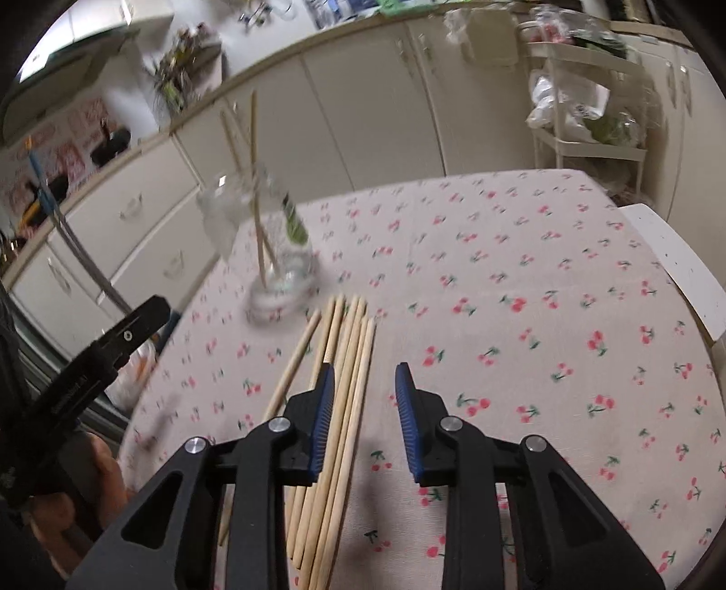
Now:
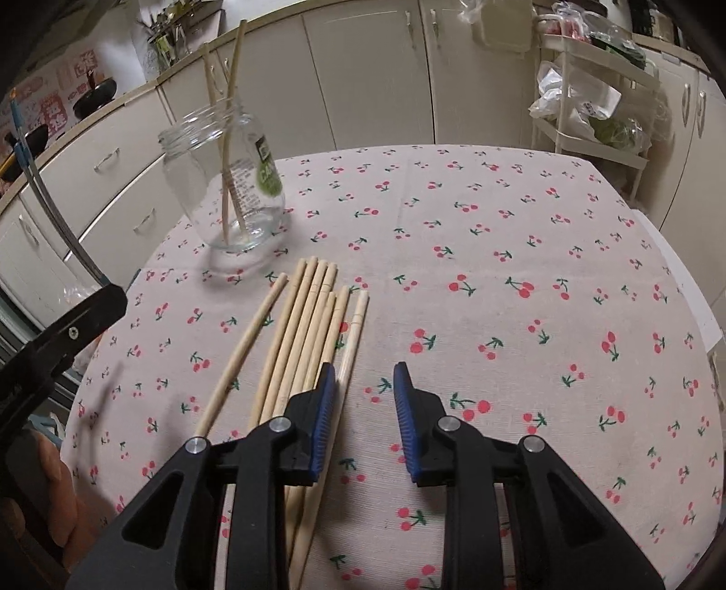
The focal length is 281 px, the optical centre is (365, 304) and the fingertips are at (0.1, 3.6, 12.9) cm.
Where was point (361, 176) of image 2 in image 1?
[375, 218]
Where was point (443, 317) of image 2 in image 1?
[449, 335]
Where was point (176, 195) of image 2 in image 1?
[213, 246]
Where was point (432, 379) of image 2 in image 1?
[441, 385]
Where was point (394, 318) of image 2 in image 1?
[410, 340]
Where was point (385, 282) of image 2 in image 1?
[402, 310]
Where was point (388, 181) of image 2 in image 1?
[399, 220]
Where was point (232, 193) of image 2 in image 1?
[266, 243]
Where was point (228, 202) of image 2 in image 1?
[263, 251]
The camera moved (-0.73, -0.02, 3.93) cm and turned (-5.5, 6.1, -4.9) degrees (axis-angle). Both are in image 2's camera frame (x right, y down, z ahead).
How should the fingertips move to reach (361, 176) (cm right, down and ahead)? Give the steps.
In image 1: (375, 218)
Lens distortion: too large to triangulate
Estimated depth ~ 26.1 cm
Right of the camera ~ -0.4 cm
Down from the camera ~ -12.8 cm
Offset = (right, down, depth) - fingertips = (-0.4, -12.8, 26.1) - (0.1, 3.6, 12.9) = (-0.5, -16.4, 13.2) cm
Between the fingers? no
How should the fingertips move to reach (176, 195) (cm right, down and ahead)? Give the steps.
In image 1: (213, 246)
Lens distortion: too large to triangulate
Estimated depth ~ 16.3 cm
Right of the camera ~ -14.2 cm
Down from the camera ~ -8.2 cm
Offset = (right, down, depth) - fingertips = (-14.2, -8.2, 16.3) - (0.1, 3.6, 12.9) = (-14.3, -11.8, 3.4) cm
Between the fingers? no
